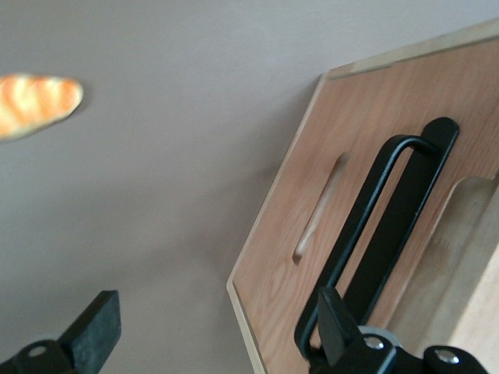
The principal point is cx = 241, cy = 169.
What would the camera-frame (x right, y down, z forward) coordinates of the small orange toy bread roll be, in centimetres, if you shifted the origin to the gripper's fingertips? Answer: [-23.3, -12.3, 20.0]
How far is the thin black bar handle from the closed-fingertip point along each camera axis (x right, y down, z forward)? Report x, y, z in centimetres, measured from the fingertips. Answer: [14.1, -7.3, 5.8]
